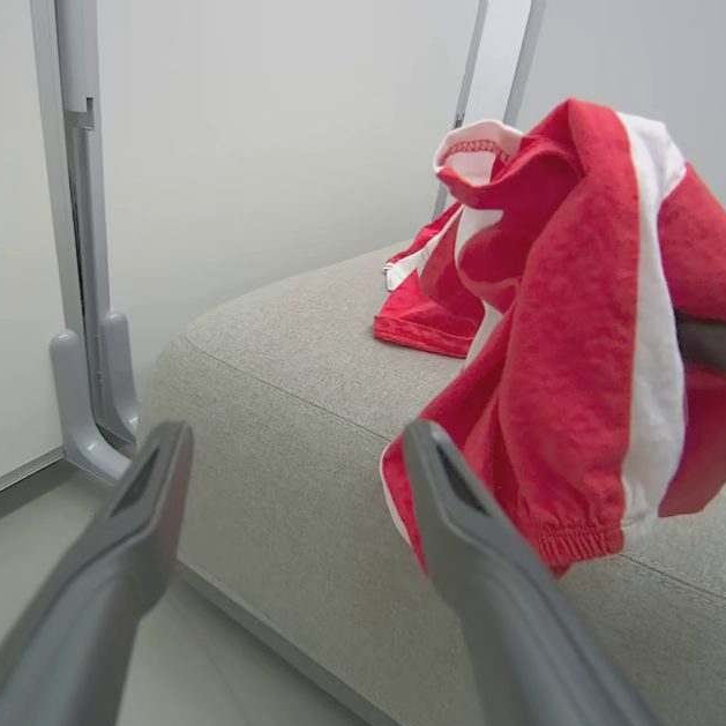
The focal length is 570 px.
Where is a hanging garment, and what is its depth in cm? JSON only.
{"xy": [583, 324], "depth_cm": 16.8}
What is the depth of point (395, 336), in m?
0.459
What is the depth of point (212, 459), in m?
0.473
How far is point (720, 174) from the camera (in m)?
1.078
